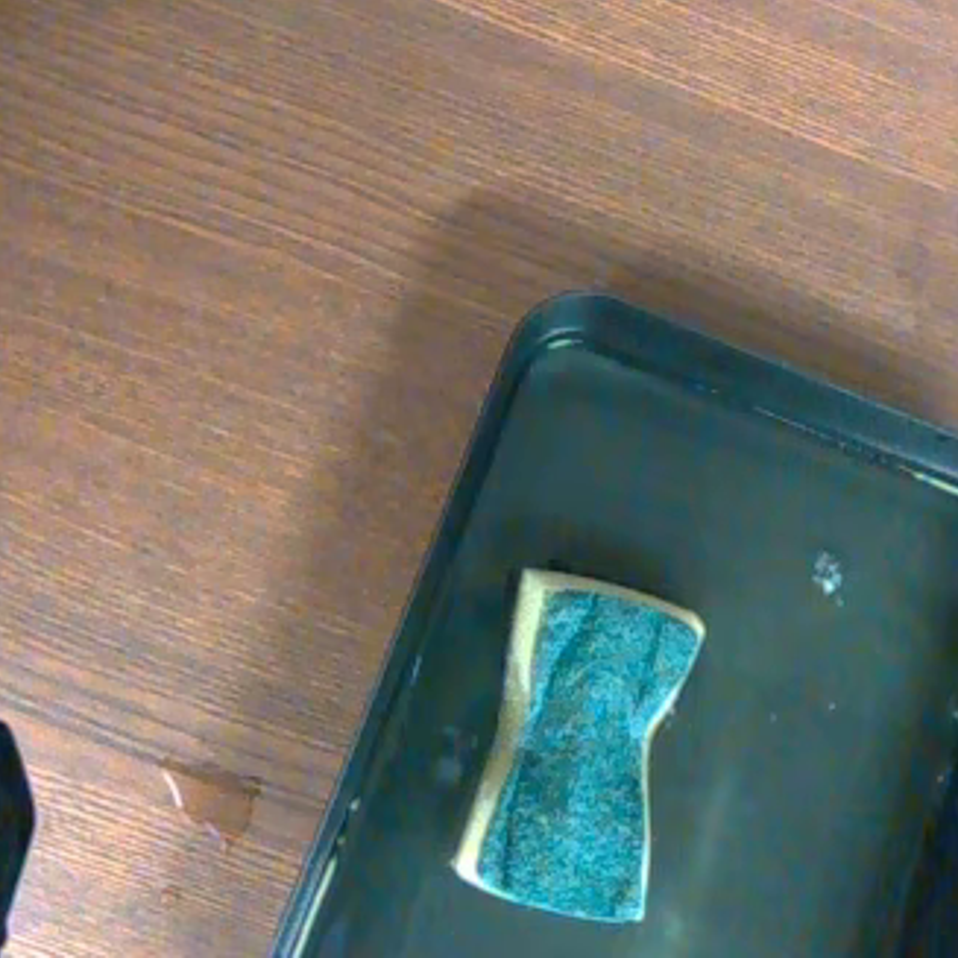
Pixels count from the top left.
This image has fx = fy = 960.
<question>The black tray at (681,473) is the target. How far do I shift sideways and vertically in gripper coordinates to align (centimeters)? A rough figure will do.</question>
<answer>6 right and 8 down</answer>
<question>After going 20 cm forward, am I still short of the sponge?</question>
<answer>no</answer>
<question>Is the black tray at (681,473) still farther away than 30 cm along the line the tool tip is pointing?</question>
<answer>no</answer>
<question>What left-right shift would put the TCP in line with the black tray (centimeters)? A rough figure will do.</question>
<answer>6 right</answer>
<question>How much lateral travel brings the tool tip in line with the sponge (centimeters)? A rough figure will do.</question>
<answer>3 right</answer>
